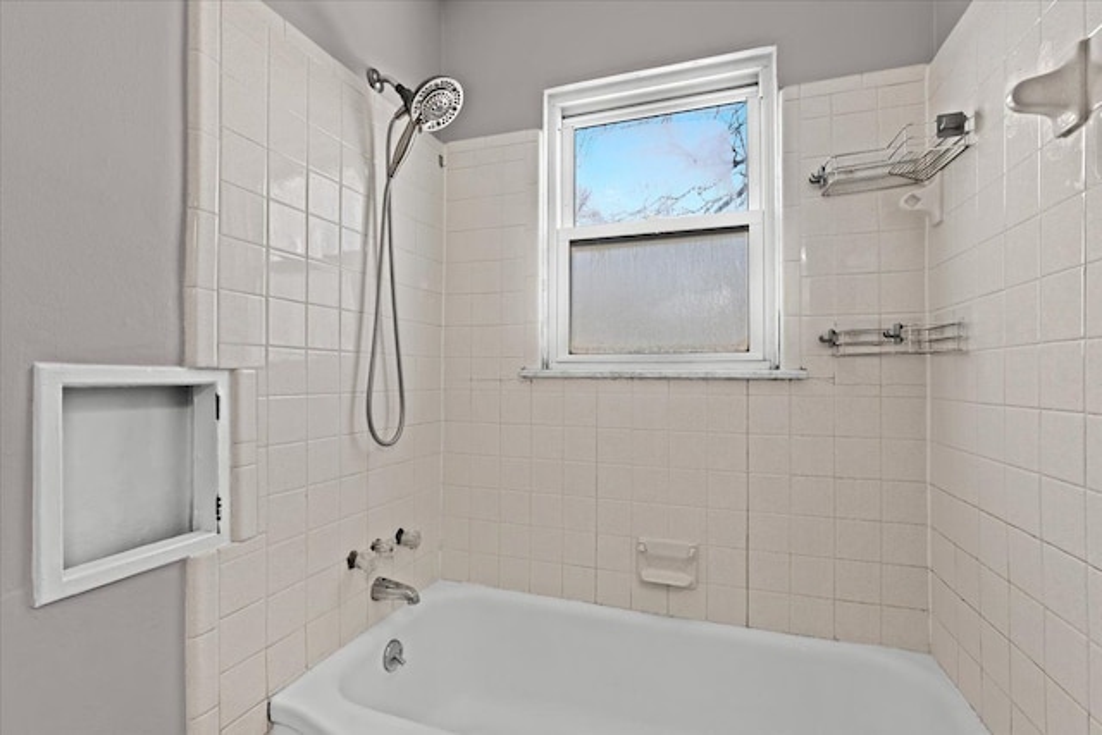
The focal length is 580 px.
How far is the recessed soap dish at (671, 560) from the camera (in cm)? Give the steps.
Edge pixels: (637, 563), (698, 563)
Actual span ~ 19.5 cm
Apparent span = 698 - 637 = 61 px
Distance from the camera = focal length * actual span / apparent span = 580 * 19.5 / 61 = 185.4 cm
